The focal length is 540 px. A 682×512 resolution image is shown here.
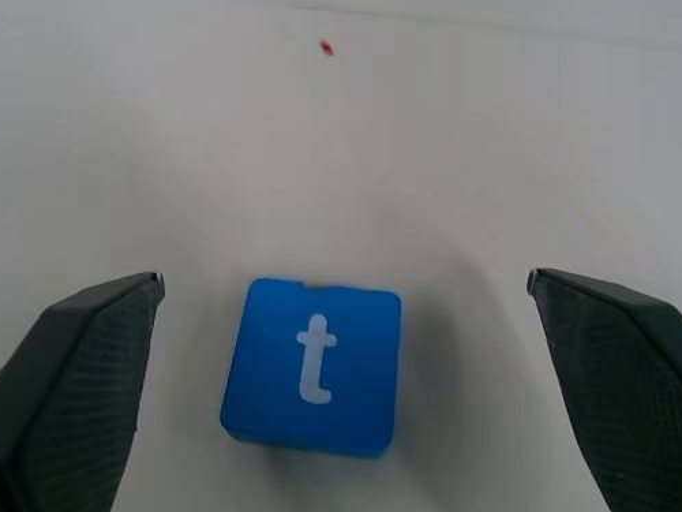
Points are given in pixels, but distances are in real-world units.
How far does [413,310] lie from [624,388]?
0.05m

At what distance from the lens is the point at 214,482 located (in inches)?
3.89

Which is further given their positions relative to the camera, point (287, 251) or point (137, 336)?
point (287, 251)

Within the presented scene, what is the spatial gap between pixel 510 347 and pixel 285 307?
4.7 centimetres

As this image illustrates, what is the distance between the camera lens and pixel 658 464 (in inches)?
2.64

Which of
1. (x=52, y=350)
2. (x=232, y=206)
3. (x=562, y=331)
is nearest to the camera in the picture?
(x=52, y=350)

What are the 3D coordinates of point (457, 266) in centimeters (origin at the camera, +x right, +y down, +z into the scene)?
(2.6, 0.2, 12.1)

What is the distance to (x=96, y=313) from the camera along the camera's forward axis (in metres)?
0.07

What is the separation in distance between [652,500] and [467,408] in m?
0.04

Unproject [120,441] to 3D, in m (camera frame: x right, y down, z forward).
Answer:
(-0.033, 0.028, 0.079)

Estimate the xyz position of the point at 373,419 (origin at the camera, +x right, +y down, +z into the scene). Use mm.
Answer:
(6, 29, 95)

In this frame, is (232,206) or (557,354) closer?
(557,354)

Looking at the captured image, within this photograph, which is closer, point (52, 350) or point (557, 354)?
point (52, 350)

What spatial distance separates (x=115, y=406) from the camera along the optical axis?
0.250 ft

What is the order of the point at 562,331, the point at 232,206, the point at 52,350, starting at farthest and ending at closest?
the point at 232,206 → the point at 562,331 → the point at 52,350

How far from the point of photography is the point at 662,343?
0.223ft

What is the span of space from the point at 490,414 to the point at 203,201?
0.08m

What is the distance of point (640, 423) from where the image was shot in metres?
0.07

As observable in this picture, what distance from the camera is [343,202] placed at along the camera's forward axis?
12.9 cm

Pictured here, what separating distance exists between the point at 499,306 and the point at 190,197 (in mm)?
76

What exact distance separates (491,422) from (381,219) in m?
0.05

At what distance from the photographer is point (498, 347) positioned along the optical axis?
0.11 m

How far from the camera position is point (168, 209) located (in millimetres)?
128
